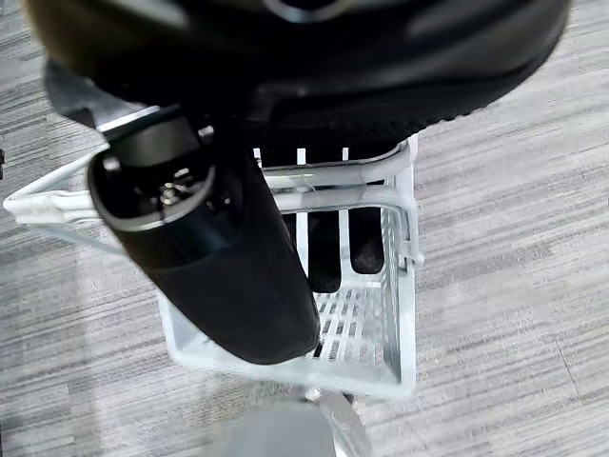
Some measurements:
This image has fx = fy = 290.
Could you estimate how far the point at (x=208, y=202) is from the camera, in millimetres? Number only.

54

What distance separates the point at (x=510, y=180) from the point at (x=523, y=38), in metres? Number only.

0.721

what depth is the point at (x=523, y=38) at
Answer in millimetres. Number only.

47

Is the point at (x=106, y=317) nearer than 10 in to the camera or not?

no

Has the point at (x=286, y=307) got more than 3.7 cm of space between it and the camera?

yes

